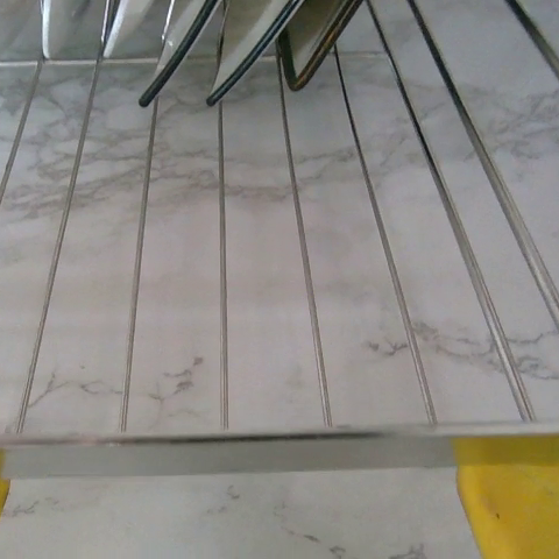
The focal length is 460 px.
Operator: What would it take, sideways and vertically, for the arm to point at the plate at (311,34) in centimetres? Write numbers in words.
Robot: right by three centimetres, up by nine centimetres
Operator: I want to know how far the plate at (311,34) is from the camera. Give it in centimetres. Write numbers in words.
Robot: nineteen centimetres
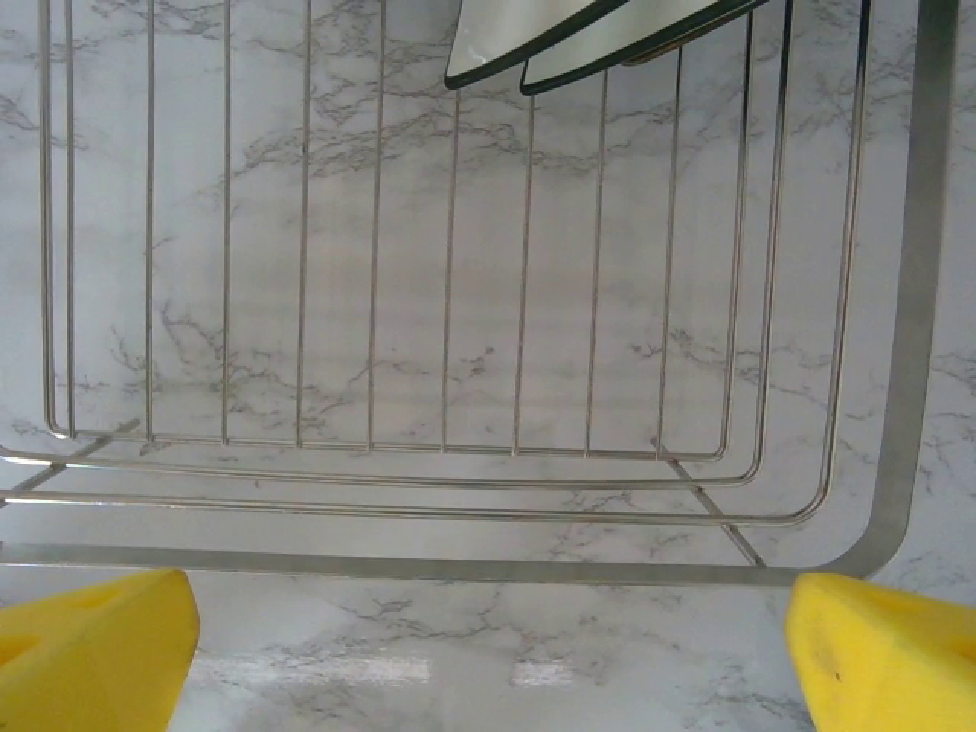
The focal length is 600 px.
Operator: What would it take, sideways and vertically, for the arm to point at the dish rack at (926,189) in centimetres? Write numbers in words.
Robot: right by twelve centimetres, up by five centimetres
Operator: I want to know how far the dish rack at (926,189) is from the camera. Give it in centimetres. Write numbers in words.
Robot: seventeen centimetres
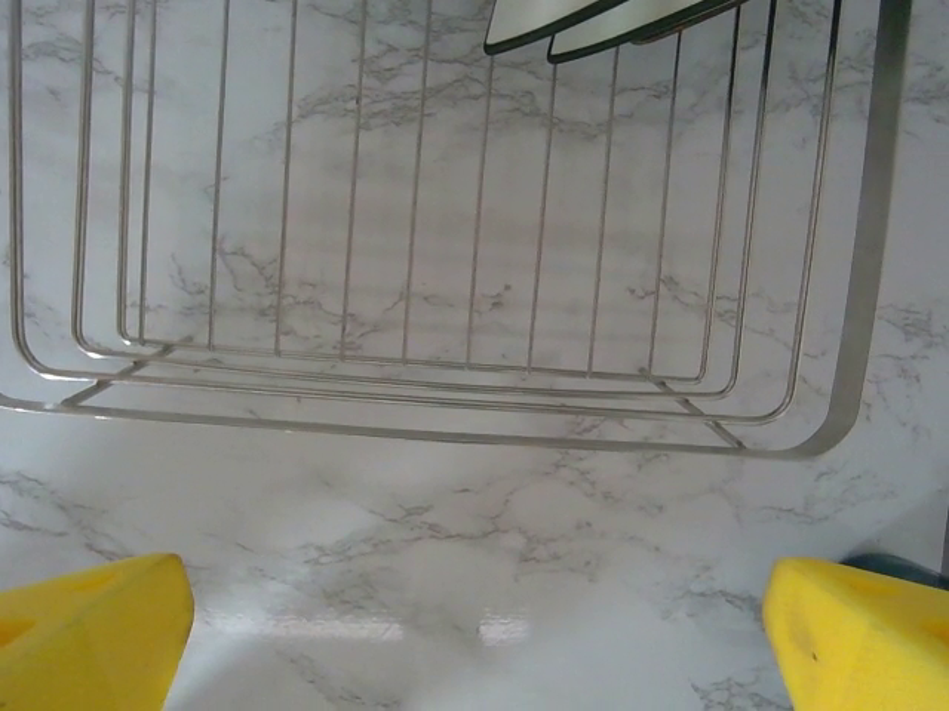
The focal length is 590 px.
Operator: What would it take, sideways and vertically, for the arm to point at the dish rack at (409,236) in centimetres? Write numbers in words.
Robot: left by four centimetres, up by one centimetre
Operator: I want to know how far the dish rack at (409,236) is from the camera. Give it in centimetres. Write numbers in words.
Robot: thirty centimetres
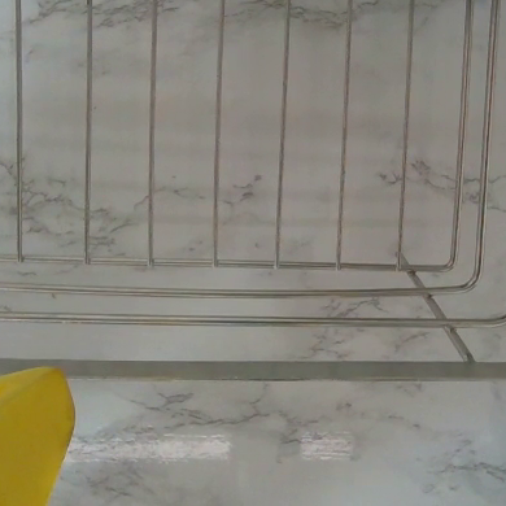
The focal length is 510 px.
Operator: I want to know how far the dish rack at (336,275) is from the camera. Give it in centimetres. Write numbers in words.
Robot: twenty-eight centimetres
